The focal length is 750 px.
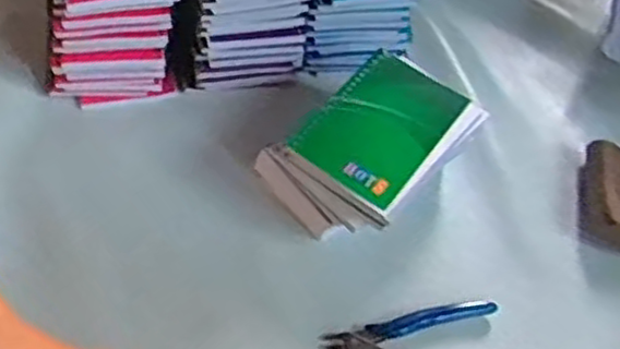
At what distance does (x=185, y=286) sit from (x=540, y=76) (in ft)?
1.28

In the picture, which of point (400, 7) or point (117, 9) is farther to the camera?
point (400, 7)

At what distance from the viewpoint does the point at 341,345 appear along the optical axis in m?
0.52

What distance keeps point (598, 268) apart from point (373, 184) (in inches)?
7.57

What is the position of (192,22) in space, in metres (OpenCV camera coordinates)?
(-0.092, -0.119, 0.576)

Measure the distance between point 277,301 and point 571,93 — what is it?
0.36 meters

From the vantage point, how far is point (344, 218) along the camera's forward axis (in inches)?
21.38

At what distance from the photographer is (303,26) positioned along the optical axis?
62.4 centimetres

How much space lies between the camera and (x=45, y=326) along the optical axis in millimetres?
473

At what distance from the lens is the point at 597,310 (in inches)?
23.10

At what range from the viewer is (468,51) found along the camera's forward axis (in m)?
0.71

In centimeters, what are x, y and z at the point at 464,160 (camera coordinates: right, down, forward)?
(11.8, -1.2, 62.5)

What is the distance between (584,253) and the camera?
0.61 metres

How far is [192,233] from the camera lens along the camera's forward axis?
544 mm

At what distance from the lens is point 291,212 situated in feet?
1.91

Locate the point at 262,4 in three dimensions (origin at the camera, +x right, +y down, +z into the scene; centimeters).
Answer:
(-3.8, -13.3, 58.5)

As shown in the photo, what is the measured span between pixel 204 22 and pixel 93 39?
3.52 inches

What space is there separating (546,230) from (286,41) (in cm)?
24.8

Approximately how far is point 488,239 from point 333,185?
136 millimetres

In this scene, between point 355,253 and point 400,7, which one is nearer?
point 355,253
